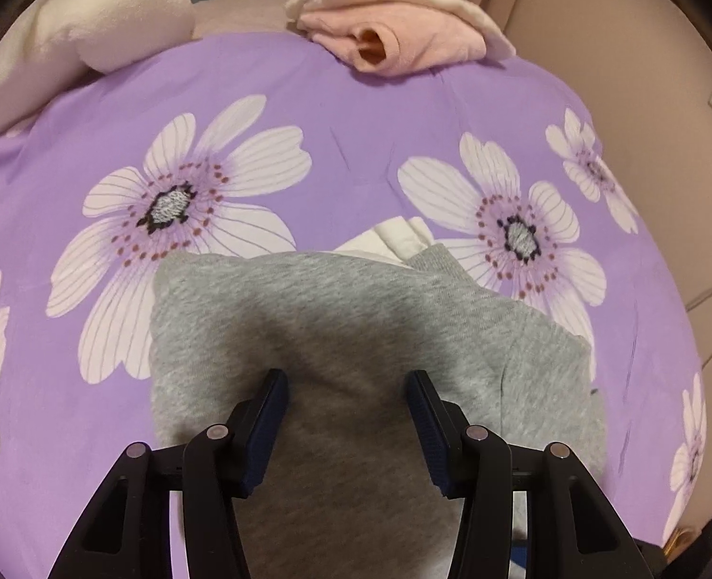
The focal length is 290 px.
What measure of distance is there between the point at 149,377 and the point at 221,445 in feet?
0.345

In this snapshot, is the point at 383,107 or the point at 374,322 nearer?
the point at 374,322

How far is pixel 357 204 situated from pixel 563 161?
0.345 metres

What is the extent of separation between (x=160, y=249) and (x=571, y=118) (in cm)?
60.0

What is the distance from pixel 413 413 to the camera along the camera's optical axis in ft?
0.322

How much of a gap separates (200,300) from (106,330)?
10.2 cm

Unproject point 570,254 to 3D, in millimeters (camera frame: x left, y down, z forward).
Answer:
(-205, -36, 224)

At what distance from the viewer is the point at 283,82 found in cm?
23.8

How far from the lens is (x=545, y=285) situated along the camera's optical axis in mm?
200

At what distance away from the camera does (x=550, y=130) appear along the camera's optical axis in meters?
0.326

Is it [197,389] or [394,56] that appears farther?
[394,56]

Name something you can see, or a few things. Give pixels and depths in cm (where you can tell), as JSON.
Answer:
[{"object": "purple flowered bedspread", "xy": [353, 134], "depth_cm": 23.3}, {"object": "grey sweatshirt", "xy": [334, 338], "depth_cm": 10.7}, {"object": "white pillow", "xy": [82, 39]}]

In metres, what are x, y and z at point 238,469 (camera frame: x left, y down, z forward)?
(0.030, 0.046, 0.061)

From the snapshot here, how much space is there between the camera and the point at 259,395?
89 millimetres

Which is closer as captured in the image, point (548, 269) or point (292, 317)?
point (292, 317)

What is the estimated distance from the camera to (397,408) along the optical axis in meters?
0.105

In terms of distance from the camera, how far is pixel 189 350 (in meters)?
0.106

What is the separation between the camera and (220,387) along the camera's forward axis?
102 mm
